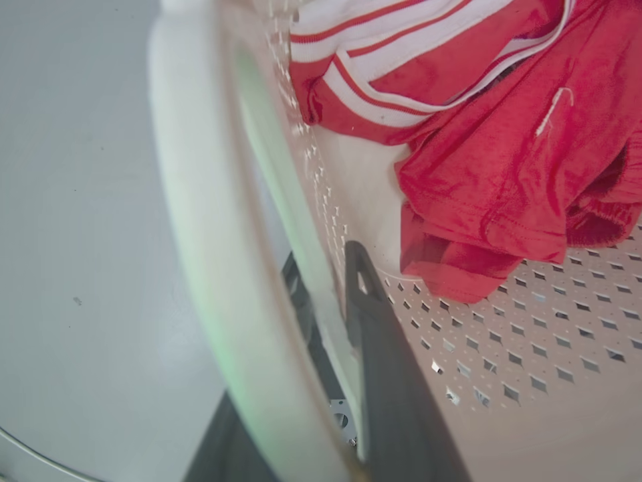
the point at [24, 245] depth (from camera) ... 44.6 cm
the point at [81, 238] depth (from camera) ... 44.8 cm
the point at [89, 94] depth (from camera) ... 39.1 cm
